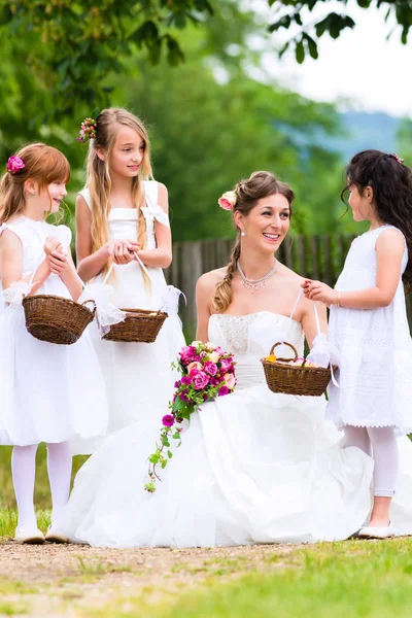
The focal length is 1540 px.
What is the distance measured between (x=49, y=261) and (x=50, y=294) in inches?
8.0

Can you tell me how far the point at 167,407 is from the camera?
30.7 ft

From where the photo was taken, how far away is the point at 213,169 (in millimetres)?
43240

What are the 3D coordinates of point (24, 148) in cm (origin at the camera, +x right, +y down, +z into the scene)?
(-110, -96, 926)

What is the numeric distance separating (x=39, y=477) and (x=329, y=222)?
40.5 m

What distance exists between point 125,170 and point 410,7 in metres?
3.68

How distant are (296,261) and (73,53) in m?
4.66

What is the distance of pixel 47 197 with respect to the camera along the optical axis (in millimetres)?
9096

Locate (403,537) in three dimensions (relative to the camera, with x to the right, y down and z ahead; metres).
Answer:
(1.07, 1.24, 8.36)

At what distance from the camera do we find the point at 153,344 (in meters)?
9.52

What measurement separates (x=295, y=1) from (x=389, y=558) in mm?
7516

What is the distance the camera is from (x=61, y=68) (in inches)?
566

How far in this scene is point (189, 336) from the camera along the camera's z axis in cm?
2144

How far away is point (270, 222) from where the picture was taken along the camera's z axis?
917 cm

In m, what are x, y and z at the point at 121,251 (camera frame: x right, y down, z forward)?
(-0.50, -0.33, 8.98)

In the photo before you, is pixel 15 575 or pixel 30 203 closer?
pixel 15 575

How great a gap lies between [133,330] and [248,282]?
3.24ft

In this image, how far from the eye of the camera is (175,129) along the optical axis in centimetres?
4324

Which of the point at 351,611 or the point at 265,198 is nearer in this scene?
the point at 351,611

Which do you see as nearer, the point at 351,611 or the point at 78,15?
the point at 351,611

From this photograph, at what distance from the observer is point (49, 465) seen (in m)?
8.94

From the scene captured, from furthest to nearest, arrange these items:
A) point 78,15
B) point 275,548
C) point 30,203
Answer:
point 78,15 → point 30,203 → point 275,548

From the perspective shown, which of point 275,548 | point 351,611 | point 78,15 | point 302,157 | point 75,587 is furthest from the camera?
point 302,157
